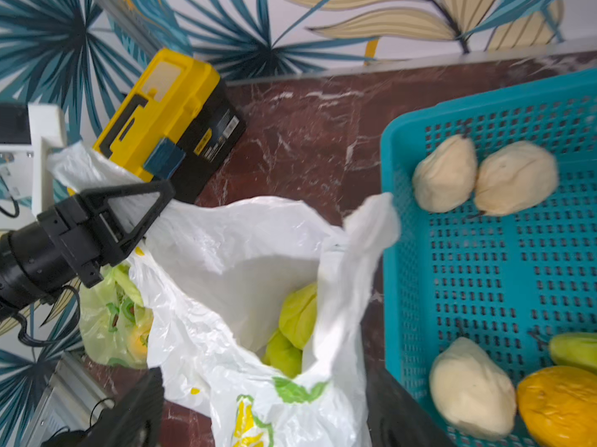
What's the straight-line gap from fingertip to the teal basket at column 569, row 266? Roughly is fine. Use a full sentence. The distance separating the teal basket from the fingertips is 40 cm.
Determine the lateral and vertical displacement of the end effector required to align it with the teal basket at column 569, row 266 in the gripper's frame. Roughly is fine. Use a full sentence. To center the teal basket at column 569, row 266 on the tool axis, the gripper moves 33 cm to the right and 9 cm down.
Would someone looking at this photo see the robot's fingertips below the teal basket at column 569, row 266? Yes.
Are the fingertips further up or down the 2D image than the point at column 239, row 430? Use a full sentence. In the 2D image, the fingertips appear further up.
